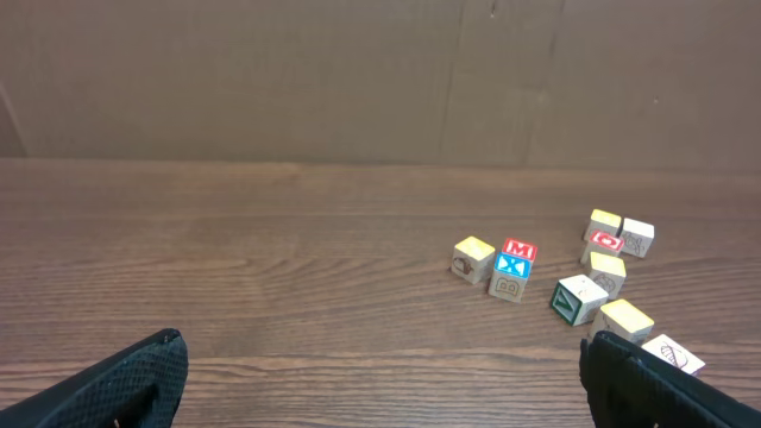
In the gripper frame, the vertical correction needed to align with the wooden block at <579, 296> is 13 cm down.
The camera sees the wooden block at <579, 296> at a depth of 33 cm.
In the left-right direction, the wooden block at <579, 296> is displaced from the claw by 17 cm right.
